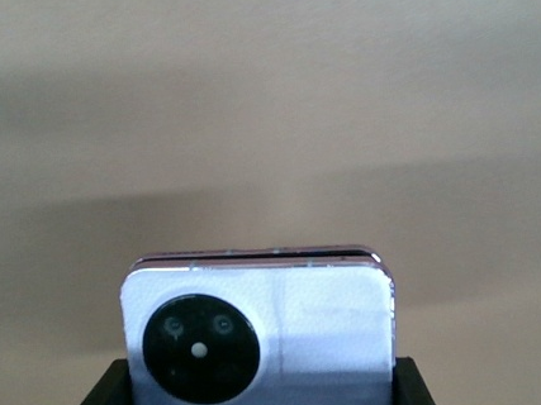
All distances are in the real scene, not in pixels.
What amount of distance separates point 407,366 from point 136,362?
0.249 feet

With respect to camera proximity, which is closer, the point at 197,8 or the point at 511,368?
the point at 197,8

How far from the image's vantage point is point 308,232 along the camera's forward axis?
0.276 meters

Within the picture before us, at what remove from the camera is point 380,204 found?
27.5cm

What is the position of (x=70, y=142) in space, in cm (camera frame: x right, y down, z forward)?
(-9.9, -3.0, 24.7)

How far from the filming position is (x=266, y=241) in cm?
27.6

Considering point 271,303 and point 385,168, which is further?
point 385,168

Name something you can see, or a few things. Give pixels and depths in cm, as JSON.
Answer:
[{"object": "lavender phone", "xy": [262, 329], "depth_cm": 12.6}]

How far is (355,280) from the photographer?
0.400ft

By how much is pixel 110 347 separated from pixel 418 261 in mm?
187

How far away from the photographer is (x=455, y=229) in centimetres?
28.5

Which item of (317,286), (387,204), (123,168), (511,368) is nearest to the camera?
(317,286)

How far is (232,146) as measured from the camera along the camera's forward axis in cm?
25.6

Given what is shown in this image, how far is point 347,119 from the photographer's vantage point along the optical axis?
256 millimetres

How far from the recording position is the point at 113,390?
0.135 meters

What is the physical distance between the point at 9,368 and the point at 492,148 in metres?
0.302

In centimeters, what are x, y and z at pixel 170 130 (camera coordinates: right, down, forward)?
(-5.0, -3.6, 25.0)

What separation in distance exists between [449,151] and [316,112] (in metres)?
0.079
